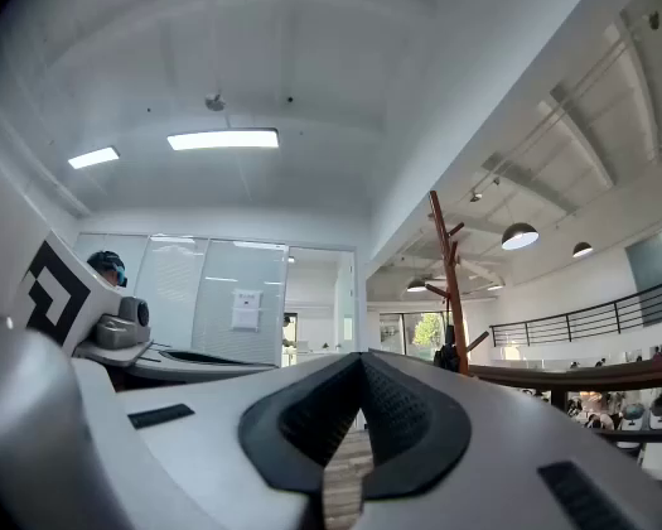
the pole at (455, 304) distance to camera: 20.3 inches
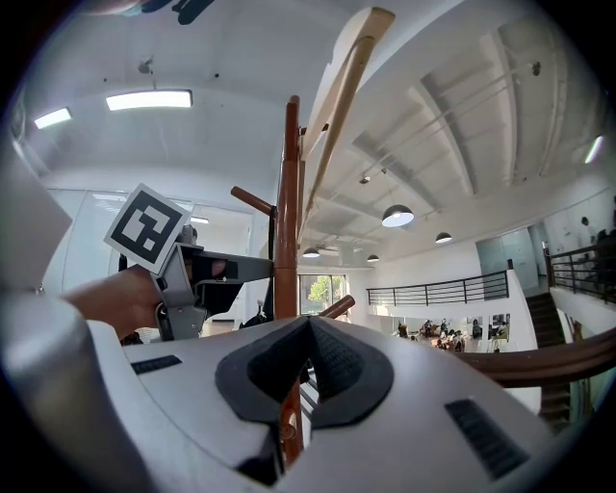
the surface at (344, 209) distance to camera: 161.1 inches
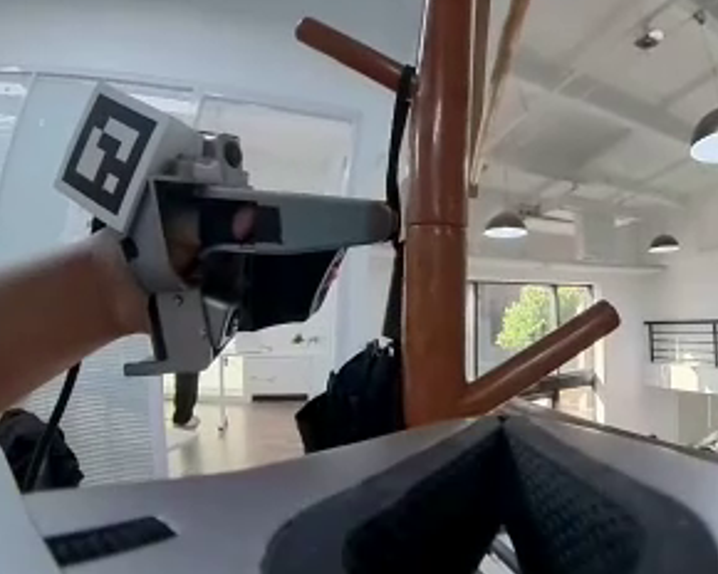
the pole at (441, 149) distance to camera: 7.1 inches
